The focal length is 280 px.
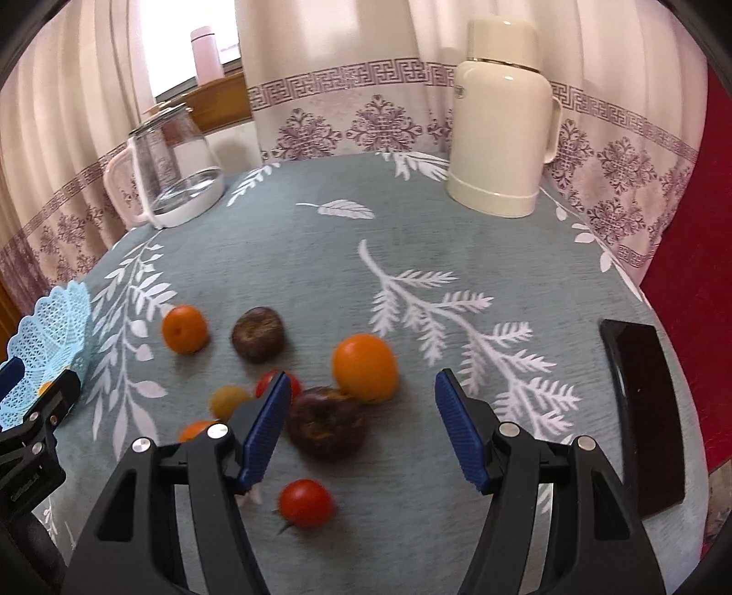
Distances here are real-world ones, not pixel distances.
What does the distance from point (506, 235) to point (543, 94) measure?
0.174 metres

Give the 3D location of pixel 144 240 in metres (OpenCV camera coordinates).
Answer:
(-0.368, -0.102, 0.358)

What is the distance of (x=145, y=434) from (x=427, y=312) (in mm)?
240

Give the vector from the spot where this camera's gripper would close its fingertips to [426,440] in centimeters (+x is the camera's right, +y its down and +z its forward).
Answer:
(3.5, 4.2, 1.4)

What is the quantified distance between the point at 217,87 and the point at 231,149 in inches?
6.41

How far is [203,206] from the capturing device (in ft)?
1.284

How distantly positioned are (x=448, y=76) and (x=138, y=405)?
67.0 cm

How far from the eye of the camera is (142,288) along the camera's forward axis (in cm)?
26.7

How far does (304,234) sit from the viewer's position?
0.293 meters

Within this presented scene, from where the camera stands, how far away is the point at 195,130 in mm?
334

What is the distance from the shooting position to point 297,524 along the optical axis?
0.331ft

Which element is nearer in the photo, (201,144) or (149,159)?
(149,159)

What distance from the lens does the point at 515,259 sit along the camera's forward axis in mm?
241

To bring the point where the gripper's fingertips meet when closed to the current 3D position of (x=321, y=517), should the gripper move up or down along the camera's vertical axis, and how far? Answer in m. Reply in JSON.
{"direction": "down", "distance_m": 0.068}

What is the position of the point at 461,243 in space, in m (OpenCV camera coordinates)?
(0.096, -0.057, 0.261)

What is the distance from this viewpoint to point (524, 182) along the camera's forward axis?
27.1cm

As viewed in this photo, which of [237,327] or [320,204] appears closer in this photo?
[237,327]

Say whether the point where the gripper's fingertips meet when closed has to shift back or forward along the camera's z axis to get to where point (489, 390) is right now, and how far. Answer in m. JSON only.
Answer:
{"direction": "forward", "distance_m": 0.030}

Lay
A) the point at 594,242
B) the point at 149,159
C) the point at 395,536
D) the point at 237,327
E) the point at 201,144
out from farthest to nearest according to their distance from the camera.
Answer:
the point at 201,144 → the point at 149,159 → the point at 594,242 → the point at 237,327 → the point at 395,536

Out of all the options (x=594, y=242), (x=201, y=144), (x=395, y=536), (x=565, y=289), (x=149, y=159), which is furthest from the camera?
(x=201, y=144)

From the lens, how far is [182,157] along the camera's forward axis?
344 mm

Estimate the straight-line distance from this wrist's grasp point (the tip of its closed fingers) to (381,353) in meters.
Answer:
0.029

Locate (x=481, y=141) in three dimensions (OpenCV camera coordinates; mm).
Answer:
(131, -178, 256)

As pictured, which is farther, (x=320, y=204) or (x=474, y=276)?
(x=320, y=204)

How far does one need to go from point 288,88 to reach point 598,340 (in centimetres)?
59.8

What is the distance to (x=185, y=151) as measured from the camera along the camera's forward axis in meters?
0.340

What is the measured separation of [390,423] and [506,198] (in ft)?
0.911
